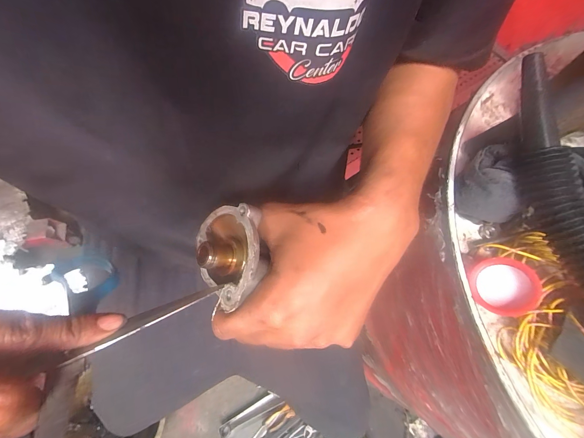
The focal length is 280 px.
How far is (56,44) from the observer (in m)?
0.158

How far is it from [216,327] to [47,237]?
43.00 inches

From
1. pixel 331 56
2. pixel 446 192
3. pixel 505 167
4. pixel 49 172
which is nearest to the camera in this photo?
pixel 331 56

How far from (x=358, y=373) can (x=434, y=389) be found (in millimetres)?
128

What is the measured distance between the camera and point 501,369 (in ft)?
0.705

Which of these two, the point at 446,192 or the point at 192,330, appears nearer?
the point at 446,192

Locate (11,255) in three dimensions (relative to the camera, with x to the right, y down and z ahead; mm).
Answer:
(-919, 119, 905)

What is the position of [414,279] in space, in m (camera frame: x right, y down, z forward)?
(0.142, 0.070, 0.321)

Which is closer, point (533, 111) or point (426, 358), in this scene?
point (533, 111)

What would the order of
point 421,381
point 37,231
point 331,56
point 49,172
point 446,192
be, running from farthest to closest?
point 37,231, point 421,381, point 446,192, point 49,172, point 331,56

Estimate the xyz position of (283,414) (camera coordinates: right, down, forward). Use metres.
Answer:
(-0.028, 0.646, 0.914)

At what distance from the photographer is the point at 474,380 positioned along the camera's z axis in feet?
0.835

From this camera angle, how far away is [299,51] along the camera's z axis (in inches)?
6.47

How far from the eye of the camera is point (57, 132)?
187mm

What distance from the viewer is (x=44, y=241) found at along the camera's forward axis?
3.135 feet

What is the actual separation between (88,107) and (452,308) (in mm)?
336

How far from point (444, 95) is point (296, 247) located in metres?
0.201

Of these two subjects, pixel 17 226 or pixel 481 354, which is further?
pixel 17 226

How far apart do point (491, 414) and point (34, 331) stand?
344 mm

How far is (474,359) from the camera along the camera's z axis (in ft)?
0.804

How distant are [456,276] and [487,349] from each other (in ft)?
0.197

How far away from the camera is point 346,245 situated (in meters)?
0.174

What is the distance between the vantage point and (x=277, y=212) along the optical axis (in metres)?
0.196
